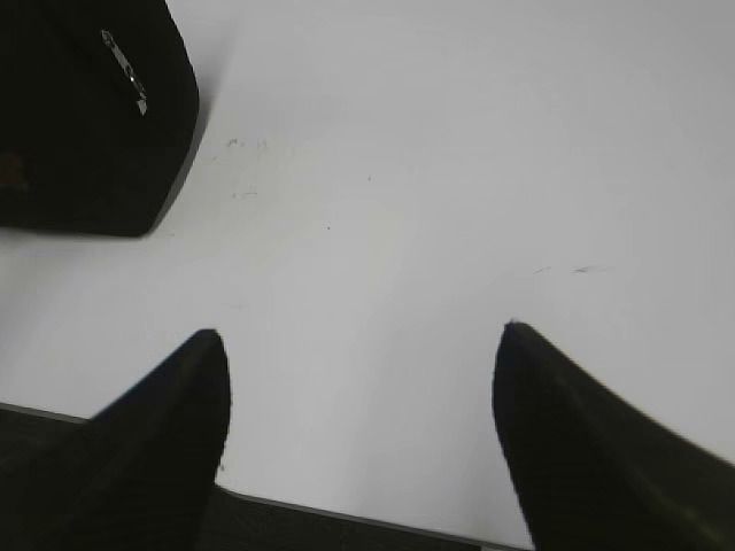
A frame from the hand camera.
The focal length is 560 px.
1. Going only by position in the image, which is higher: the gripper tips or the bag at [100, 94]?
the bag at [100, 94]
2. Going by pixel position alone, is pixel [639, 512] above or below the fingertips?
below
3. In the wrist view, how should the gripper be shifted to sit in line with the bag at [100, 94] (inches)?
left 5.9 / up 0.8
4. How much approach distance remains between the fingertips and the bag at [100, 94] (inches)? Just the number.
9.8
